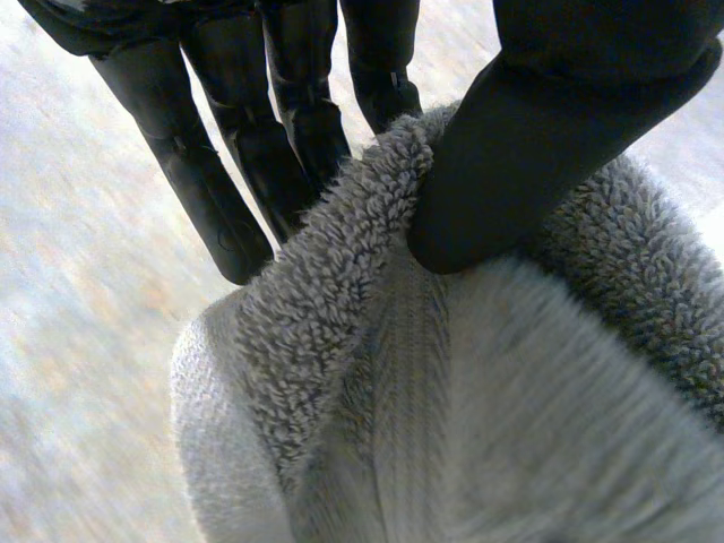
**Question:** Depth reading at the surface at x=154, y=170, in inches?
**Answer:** 22

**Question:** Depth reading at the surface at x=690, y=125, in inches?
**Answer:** 29

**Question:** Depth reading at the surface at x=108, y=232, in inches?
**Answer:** 21

